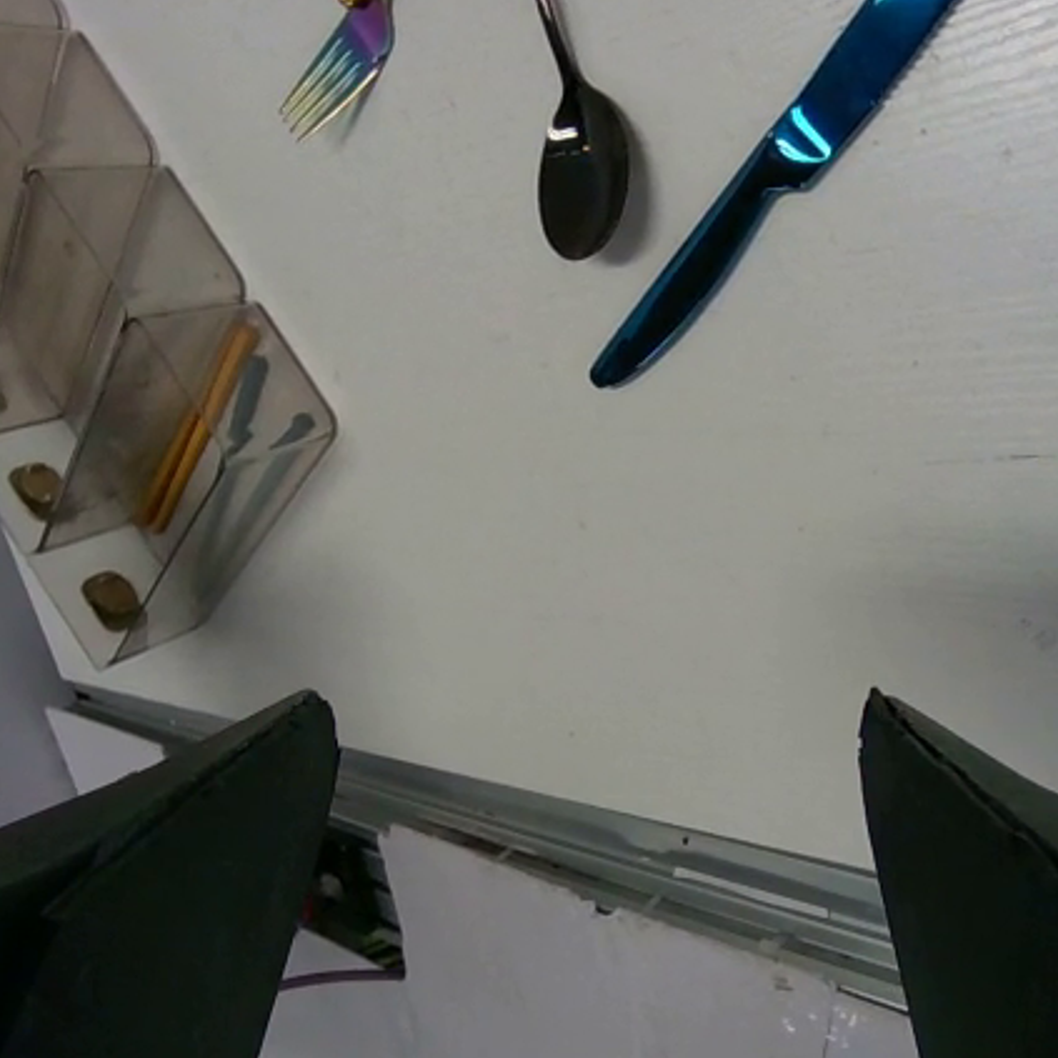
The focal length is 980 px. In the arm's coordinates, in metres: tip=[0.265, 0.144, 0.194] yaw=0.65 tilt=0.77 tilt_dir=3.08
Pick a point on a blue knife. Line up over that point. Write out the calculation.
Blue knife: pixel (769, 183)
Spot straight below the gripper: (991, 455)
Gap right in the picture ~ -0.075 m
Gap up in the picture ~ 0.072 m
Picture right, in the arm's axes = (cos(yaw), sin(yaw)) = (cos(0.65), sin(0.65)) = (0.796, 0.605)
Picture up, in the arm's axes = (-sin(yaw), cos(yaw)) = (-0.605, 0.796)
Move = gap right * picture right + gap up * picture up = -0.075 * (0.796, 0.605) + 0.072 * (-0.605, 0.796) = (-0.103, 0.012) m
Goal = tip + move = (0.265, 0.144) + (-0.103, 0.012) = (0.162, 0.156) m
Distance to move = sqrt((-0.103)**2 + 0.012**2) = 0.104 m
Already lined up (within 0.02 m)? 0.104 >= 0.02, so no
